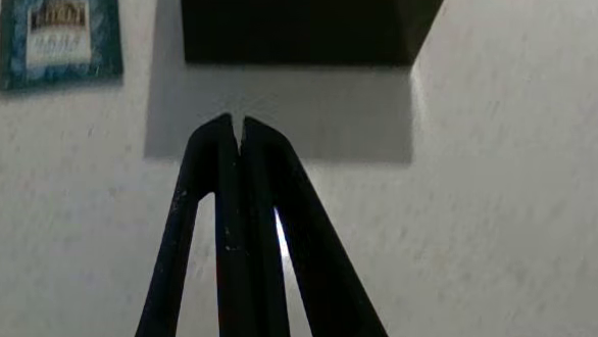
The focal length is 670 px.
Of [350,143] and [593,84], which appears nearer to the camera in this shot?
[350,143]

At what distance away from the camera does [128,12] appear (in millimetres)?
397

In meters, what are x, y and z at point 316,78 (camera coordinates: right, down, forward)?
(0.008, -0.052, 0.386)

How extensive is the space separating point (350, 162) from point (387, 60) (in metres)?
0.066

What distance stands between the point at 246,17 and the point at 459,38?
5.19 inches

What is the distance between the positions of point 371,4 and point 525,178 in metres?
0.120

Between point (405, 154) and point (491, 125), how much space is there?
0.168ft

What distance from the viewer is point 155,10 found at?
400 mm

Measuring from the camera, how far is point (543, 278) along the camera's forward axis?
0.347 meters

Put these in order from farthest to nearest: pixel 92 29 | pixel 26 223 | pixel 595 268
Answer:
pixel 92 29 → pixel 595 268 → pixel 26 223

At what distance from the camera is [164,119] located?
36.2 centimetres

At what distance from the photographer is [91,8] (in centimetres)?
39.3

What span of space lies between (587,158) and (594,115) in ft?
0.092

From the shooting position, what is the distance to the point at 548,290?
1.129ft

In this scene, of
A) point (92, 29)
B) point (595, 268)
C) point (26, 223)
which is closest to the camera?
point (26, 223)

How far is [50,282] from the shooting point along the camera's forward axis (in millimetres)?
313

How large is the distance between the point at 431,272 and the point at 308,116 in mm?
104

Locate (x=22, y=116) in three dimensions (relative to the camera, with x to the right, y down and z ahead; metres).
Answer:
(-0.155, -0.029, 0.354)

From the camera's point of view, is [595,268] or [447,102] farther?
[447,102]

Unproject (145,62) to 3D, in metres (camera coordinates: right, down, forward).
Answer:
(-0.090, -0.062, 0.380)

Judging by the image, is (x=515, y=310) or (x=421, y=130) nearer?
(x=515, y=310)

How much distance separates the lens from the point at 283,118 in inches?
14.61

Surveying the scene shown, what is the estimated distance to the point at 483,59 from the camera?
1.317 ft
